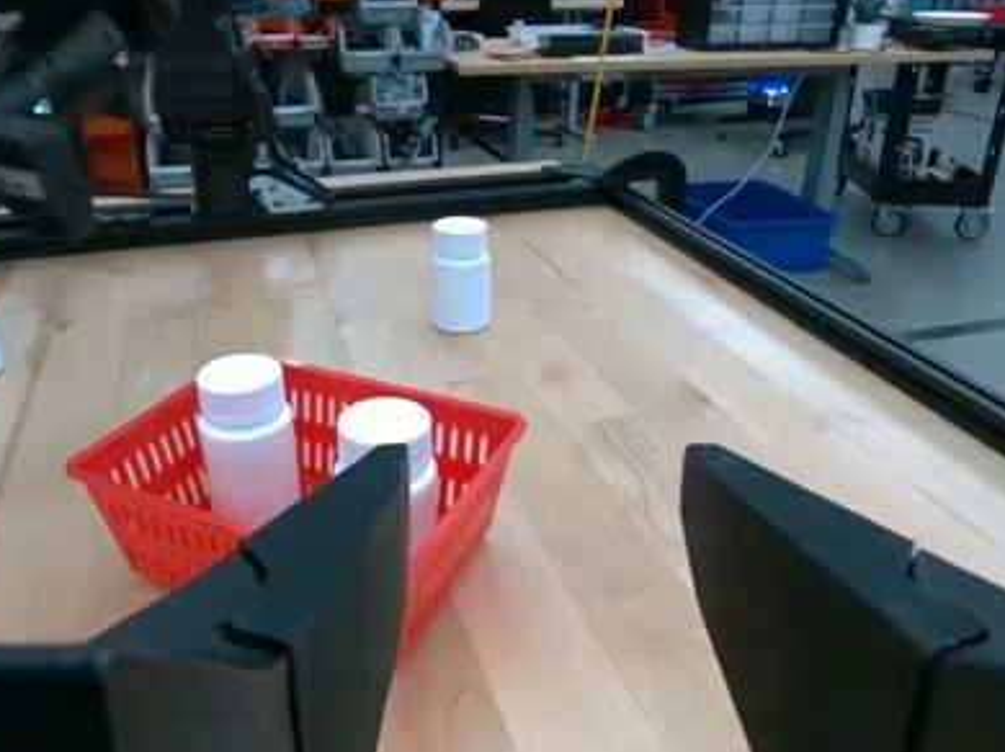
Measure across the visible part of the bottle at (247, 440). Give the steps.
True size ~ 3.7 cm
Opposite edges: (203, 447), (294, 434)
Size in the image = sqrt((294 - 203)**2 + (447 - 434)**2) = 92 px
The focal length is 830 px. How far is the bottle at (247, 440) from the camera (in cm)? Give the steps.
Distance = focal length * true size / size in the image = 830 * 3.7 / 92 = 33.4 cm
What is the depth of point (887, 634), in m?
0.062
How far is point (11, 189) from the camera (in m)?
0.362
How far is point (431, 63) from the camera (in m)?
2.163
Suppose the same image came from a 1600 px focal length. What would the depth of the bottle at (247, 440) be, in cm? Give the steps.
Distance = focal length * true size / size in the image = 1600 * 3.7 / 92 = 64.3 cm
